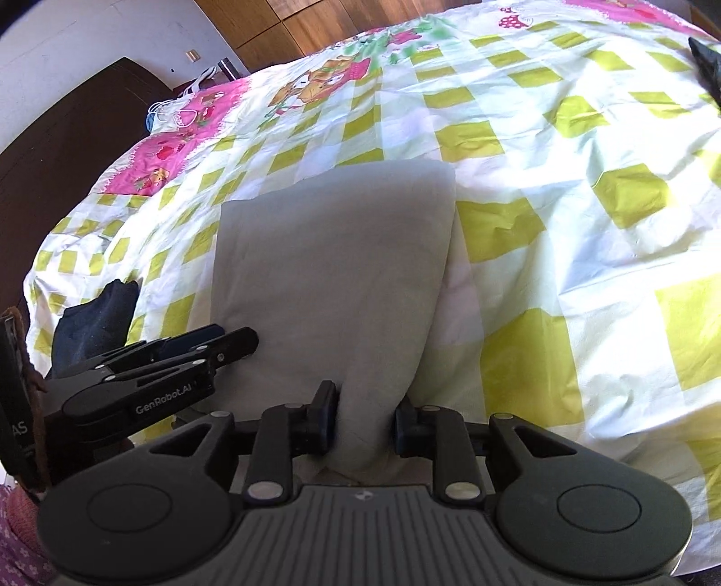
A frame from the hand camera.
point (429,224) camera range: 18.0 cm
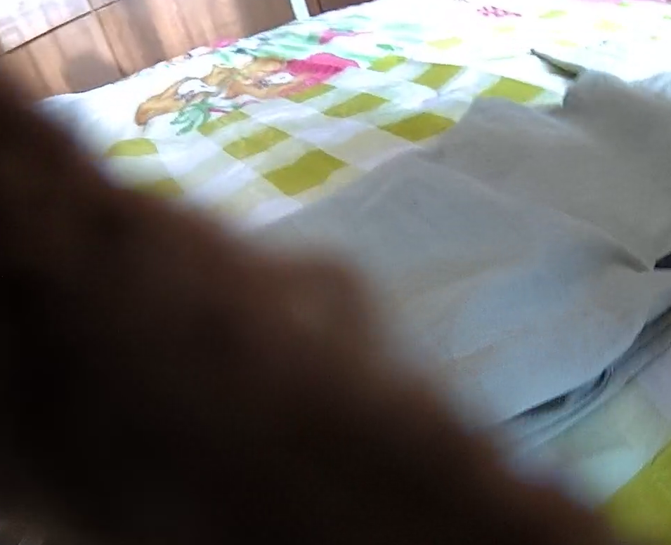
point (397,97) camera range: 50.6 cm
